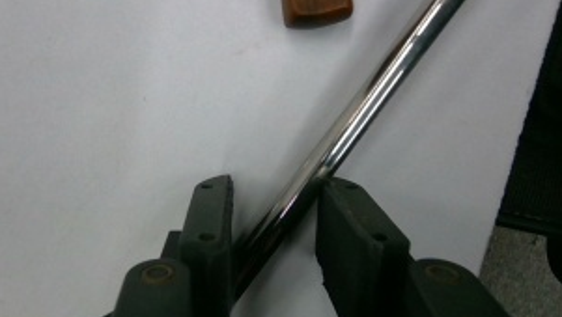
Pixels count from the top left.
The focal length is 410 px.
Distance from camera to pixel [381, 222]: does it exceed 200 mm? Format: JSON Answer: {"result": false}
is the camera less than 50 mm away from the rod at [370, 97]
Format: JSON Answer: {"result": false}
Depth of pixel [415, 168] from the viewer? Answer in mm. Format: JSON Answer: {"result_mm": 111}
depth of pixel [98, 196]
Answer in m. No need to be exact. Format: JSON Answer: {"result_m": 0.10}
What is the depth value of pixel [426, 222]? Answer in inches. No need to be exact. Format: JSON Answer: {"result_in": 4}
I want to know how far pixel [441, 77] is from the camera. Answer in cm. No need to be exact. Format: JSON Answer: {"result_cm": 11}
